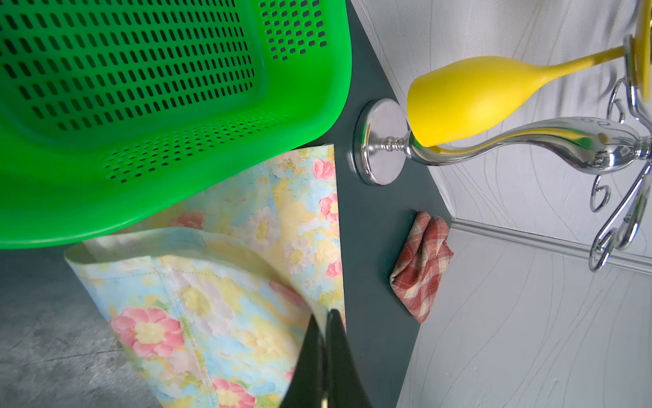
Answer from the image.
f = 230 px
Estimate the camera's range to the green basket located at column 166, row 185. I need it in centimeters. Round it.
Maybe 13 cm.
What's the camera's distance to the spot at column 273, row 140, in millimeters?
Close to 172 mm.
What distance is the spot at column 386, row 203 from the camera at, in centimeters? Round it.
Maybe 46 cm.
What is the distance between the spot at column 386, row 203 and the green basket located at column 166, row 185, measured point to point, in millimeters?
I'd say 400 mm.
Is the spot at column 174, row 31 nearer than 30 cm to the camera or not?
Yes.
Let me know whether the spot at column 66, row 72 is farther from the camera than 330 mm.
No.
